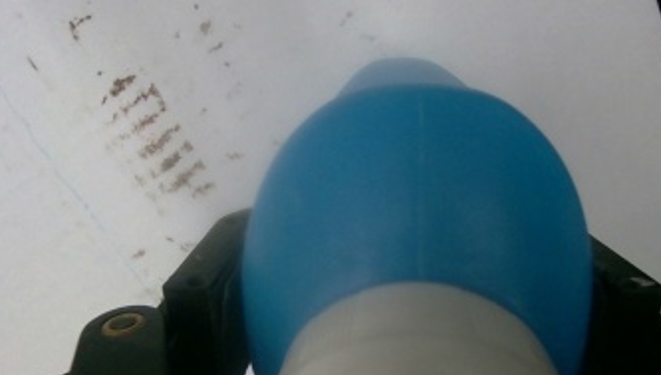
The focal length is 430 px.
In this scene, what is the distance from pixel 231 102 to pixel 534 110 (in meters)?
0.148

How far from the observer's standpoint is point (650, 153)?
200mm

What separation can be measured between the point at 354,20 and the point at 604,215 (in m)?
0.157

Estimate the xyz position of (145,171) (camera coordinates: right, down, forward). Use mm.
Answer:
(-100, -9, 238)

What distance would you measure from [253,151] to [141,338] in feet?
0.548

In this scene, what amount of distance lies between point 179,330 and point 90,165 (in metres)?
0.202

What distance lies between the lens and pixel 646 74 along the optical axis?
19.1cm

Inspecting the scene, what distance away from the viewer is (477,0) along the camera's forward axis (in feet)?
0.632

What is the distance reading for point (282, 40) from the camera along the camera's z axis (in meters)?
0.209

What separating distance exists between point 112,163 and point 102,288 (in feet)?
0.267

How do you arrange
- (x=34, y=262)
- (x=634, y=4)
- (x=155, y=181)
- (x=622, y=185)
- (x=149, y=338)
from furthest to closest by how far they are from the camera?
(x=34, y=262) > (x=155, y=181) > (x=622, y=185) > (x=634, y=4) > (x=149, y=338)

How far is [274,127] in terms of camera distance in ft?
0.726

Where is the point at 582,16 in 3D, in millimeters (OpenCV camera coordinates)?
(112, -76, 188)

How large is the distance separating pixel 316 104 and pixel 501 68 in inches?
3.49

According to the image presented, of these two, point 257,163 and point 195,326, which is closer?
point 195,326

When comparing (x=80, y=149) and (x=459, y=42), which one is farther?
(x=80, y=149)

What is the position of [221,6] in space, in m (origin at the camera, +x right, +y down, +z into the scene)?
(-0.051, -0.086, 0.209)

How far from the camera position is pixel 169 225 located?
24.5 cm

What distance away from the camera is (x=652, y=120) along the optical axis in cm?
19.6

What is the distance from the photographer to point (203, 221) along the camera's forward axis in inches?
9.51

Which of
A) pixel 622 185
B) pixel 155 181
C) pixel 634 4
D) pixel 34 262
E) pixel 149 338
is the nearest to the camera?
pixel 149 338

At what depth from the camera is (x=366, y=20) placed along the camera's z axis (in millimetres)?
201

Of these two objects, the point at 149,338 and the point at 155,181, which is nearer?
the point at 149,338
